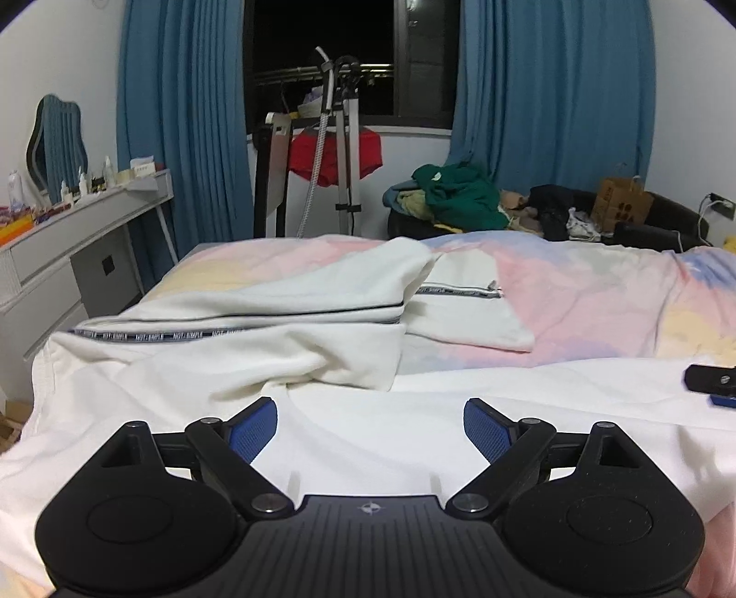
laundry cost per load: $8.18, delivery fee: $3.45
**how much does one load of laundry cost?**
one load of laundry costs $8.18.

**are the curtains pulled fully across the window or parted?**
parted in the middle

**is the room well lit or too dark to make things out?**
well lit

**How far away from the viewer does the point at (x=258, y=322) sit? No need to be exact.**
14 in.

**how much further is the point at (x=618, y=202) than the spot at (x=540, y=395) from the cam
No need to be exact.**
42 in.

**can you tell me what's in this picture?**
a bedroom seen past a black two-jaw gripper, with a white garment with dark trim spread over a pastel bed, a white dressing table on the left and blue curtains by a dark window.

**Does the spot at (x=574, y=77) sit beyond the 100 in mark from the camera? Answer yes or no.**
No.

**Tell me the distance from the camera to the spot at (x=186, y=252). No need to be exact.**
70 in.

